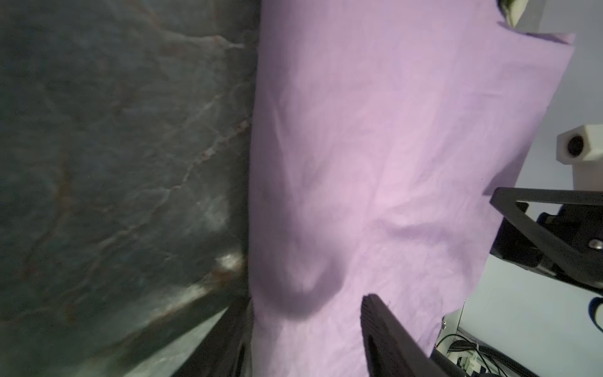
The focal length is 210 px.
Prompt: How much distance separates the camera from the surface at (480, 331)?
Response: 23.3 inches

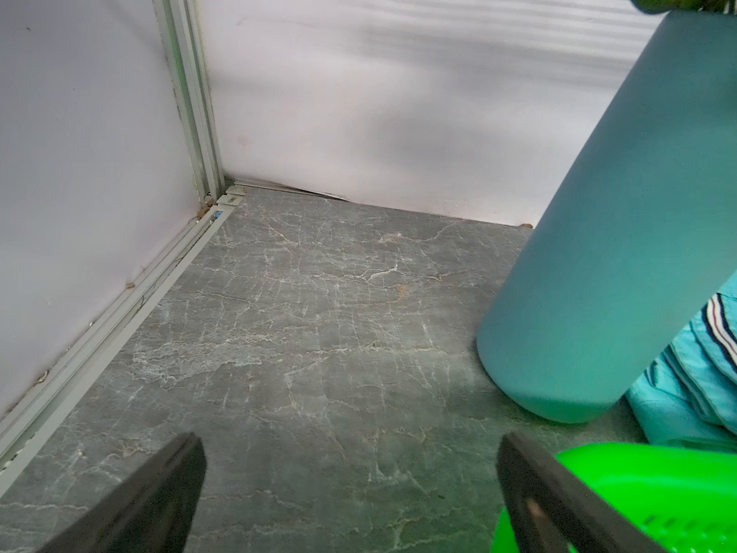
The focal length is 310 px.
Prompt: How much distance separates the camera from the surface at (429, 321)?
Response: 11.3 inches

